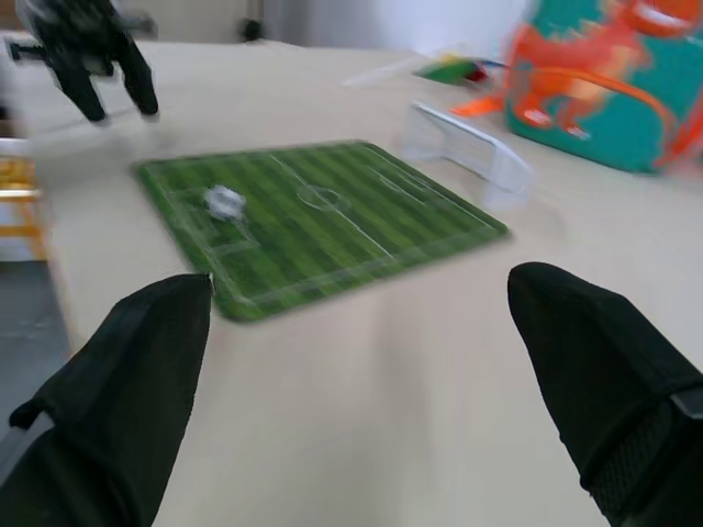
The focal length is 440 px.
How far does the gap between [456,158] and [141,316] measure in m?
0.400

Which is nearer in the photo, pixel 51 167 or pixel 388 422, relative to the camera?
pixel 388 422

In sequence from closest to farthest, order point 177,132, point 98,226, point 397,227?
1. point 98,226
2. point 397,227
3. point 177,132

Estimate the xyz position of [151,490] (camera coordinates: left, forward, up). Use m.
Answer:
(0.032, 0.070, -0.038)

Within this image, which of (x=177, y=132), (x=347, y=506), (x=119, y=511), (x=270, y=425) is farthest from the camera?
(x=177, y=132)

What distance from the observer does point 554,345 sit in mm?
82

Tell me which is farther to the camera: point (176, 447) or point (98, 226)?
point (98, 226)

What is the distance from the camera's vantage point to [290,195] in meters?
0.327

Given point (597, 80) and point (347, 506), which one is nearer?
point (347, 506)

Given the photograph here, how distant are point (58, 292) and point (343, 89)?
50.7 cm

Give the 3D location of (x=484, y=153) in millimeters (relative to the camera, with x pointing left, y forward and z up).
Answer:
(-117, 359, 90)

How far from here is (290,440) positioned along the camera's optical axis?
16.4 cm

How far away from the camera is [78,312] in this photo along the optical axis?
0.203 metres

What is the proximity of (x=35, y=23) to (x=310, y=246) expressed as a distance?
0.245 meters

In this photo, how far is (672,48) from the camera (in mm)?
461

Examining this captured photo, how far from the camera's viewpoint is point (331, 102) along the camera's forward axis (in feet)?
1.814

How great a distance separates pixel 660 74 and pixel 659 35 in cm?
4.2

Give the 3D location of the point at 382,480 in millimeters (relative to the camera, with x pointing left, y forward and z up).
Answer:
(-14, 156, -80)

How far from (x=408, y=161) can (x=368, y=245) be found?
0.167m

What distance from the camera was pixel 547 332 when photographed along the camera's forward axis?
0.277 ft

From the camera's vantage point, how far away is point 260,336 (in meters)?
0.207

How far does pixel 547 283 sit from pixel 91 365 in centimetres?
8.0

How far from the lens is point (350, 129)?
481 millimetres
